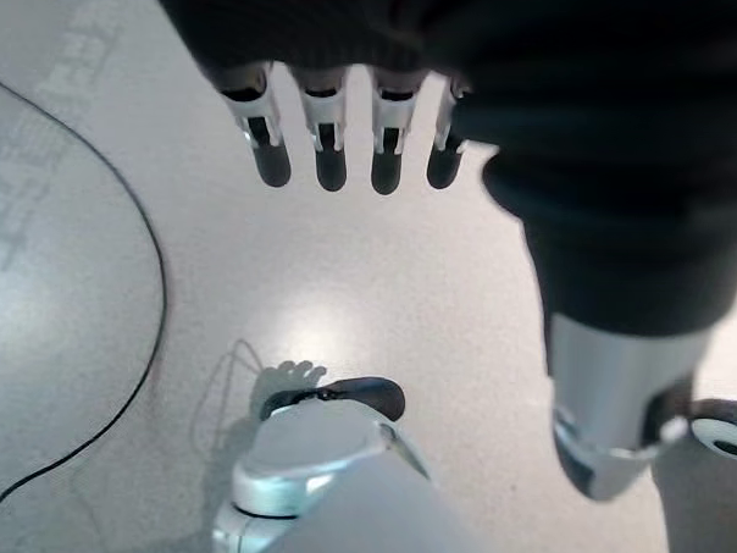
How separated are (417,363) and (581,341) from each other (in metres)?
0.469

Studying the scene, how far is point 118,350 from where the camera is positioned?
466 millimetres

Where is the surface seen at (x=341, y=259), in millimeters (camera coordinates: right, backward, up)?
(-39, -548, 24)

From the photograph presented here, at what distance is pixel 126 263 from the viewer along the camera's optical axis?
49.7 cm

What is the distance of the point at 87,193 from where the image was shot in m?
0.515

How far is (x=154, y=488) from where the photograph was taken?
1.416ft

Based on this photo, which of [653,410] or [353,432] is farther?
[353,432]

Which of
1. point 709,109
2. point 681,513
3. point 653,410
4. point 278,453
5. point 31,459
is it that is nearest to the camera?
point 709,109

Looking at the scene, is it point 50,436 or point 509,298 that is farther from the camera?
point 509,298

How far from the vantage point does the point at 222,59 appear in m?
0.078

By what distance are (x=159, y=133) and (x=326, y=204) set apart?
254 millimetres

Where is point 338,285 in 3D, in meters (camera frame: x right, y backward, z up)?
(-0.042, -0.536, -0.012)

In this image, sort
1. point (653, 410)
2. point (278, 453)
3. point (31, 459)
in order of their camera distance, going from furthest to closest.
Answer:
point (31, 459), point (278, 453), point (653, 410)

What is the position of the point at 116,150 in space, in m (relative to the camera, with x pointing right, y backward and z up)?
(-0.346, -0.543, 0.171)

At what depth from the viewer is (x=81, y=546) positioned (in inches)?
15.83

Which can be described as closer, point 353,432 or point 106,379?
point 353,432

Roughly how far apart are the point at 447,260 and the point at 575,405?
50.9 cm

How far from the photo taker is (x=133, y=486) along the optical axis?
0.429 metres

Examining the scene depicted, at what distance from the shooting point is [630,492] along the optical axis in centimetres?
50.2

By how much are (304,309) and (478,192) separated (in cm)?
33.2

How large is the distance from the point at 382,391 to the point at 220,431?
8.11 inches

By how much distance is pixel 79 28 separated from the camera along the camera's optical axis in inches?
23.48

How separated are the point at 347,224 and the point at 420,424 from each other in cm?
29.9
